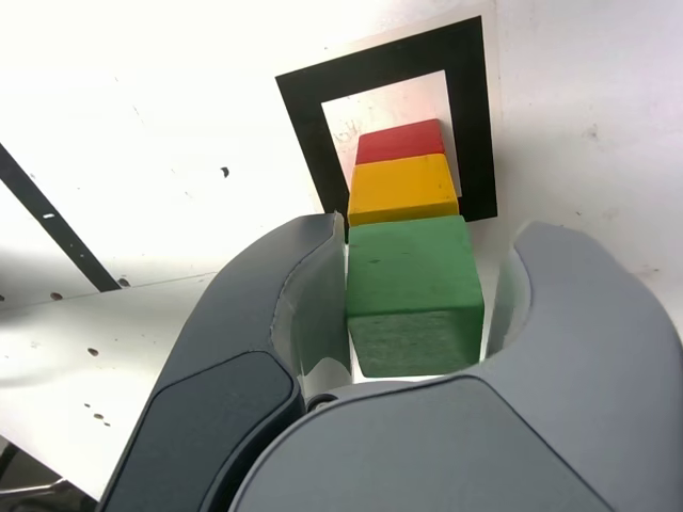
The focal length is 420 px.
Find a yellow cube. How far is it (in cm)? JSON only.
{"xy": [403, 189], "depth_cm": 16.0}
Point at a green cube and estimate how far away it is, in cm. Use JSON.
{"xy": [413, 288], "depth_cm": 11.9}
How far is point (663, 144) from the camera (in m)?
0.206
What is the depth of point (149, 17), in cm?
19.2
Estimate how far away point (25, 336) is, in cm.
35.9
